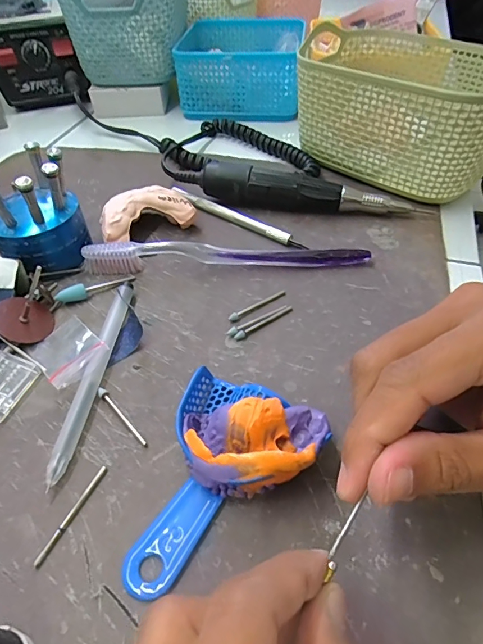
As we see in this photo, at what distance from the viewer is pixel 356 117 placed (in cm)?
31.7

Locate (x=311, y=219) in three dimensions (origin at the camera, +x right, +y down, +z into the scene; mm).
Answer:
(53, -78, 324)

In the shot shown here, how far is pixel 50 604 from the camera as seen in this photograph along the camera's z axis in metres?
0.159

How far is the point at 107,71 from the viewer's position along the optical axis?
43.6 cm

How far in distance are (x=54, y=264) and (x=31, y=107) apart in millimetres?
321

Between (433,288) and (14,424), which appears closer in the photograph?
(14,424)

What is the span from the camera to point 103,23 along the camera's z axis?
1.317 ft

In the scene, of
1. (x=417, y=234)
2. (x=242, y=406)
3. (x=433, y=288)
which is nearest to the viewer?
(x=242, y=406)

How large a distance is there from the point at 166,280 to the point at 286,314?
0.275 feet

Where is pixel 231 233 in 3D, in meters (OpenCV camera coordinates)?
(-0.007, -0.066, 0.320)

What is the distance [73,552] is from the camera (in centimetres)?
17.1

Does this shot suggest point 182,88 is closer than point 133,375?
No

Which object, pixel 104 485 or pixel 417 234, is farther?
pixel 417 234

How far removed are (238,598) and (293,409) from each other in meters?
0.096

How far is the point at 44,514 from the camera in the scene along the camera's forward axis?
18.2cm

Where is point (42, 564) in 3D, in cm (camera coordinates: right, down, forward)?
(-7.8, 9.5, 16.8)

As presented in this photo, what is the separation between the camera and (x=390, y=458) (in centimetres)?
13.5

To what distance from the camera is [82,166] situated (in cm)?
39.1

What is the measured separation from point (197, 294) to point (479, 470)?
7.17 inches

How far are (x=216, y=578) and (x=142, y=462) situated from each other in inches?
2.33

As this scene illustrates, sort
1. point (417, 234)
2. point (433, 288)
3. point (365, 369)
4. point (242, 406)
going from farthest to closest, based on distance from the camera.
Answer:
point (417, 234)
point (433, 288)
point (242, 406)
point (365, 369)

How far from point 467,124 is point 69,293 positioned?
27.6cm

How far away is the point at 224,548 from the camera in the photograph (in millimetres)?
170
